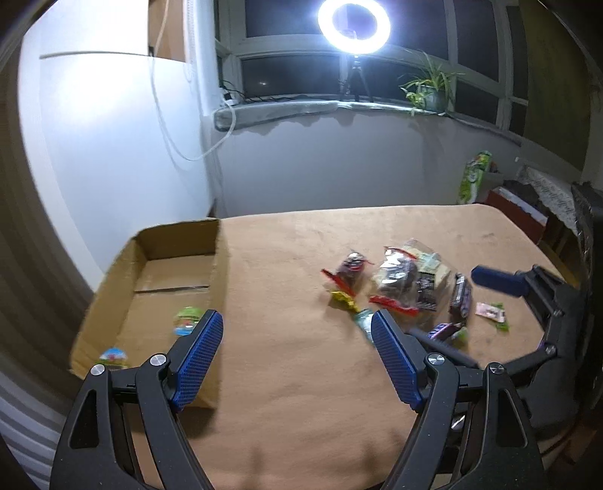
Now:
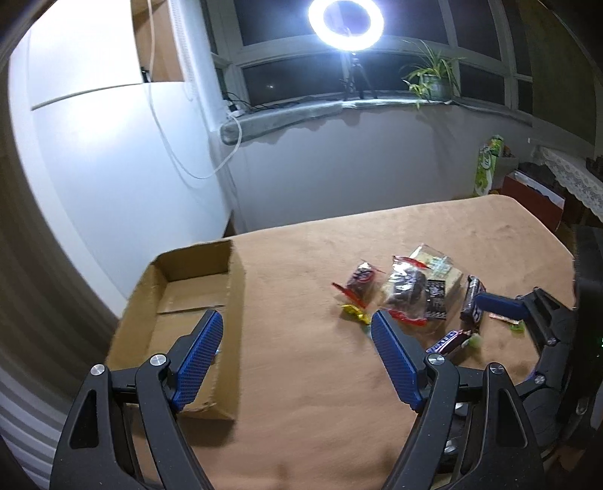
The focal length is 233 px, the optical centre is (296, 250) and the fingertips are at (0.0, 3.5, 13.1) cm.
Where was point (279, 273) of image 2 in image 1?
[265, 258]
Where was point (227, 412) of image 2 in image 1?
[210, 400]
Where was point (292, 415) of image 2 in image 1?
[278, 405]
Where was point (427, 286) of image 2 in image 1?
[418, 278]
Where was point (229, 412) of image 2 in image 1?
[212, 400]
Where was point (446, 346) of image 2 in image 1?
[436, 336]
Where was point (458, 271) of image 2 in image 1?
[446, 268]
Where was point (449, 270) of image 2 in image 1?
[438, 266]
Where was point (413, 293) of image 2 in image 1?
[406, 281]
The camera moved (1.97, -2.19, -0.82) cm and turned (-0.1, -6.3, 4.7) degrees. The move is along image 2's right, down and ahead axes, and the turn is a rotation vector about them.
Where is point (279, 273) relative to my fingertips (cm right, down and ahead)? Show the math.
Match in image 1: (265, 258)
Lens distortion: small
Corrected for the turn = (265, 258) rotated by (0.1, 6.3, -4.7) degrees = (292, 259)
Parallax in y = 259 - 273 = -14 px
Pixels from centre = 259 - 250 = 9 px
Depth = (focal length * move down - pixels from centre * move ahead) / parallax = (233 * (-2.19) - 9 * (-0.82)) / (-14) = (-510.27 - (-7.38)) / (-14) = -502.89 / (-14) = 35.9 cm
Right of the camera = (x - centre x) * depth / focal length = (279 - 296) * 35.9 / 233 = -2.6 cm
Down from the camera = (y - centre y) * depth / focal length = (273 - 250) * 35.9 / 233 = 3.5 cm
Offset = (right, down, depth) - fingertips = (-2.6, 3.5, 35.9) - (0.0, 3.5, 13.1) = (-2.6, 0.0, 22.8) cm
Would closing now pinch that exact spot? no
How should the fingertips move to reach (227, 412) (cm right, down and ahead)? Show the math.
Match in image 1: (210, 400)
Lens distortion: too large to triangulate
Estimated depth: about 18.2 cm
Right of the camera: about -6.9 cm
Down from the camera: about 16.0 cm
Offset = (right, down, depth) - fingertips = (-6.9, 16.0, 18.2) - (0.0, 3.5, 13.1) = (-6.9, 12.5, 5.1) cm
Would closing now pinch that exact spot? no
